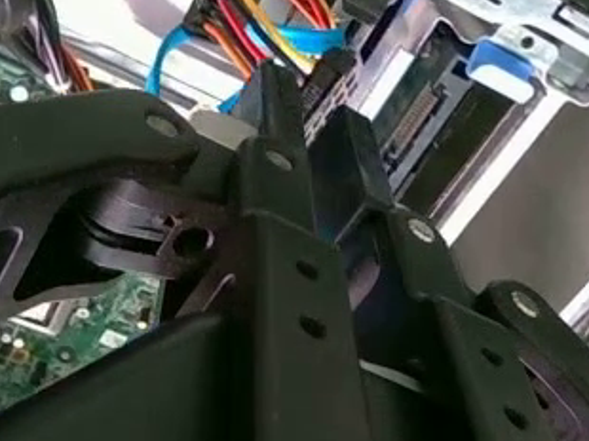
In this image, is the spot at pixel (555, 413) over 5 cm away from the camera? (Y/N)
Y
What is the depth value of the spot at pixel (498, 409) in cm? Number only.
8.7
Please identify which of the spot at pixel (263, 187) and the spot at pixel (35, 173) is nearest the camera.
spot at pixel (35, 173)
need distance the spot at pixel (498, 409) to the spot at pixel (327, 158)
(Unit: cm) Number only.
7.2
What distance is the spot at pixel (80, 44) from the camera at in cm? Number only.
34.0
Calculate the distance from the spot at pixel (139, 166) to the spot at pixel (35, 173). (Unit: cm) Number only.
1.7
how far away is the spot at pixel (139, 166) from the camera in this shot
(Unit: cm) Number only.
10.1
Please compute the straight-line distance between the spot at pixel (555, 413) and the spot at pixel (80, 44). (Unit: cm) Number only.
28.9
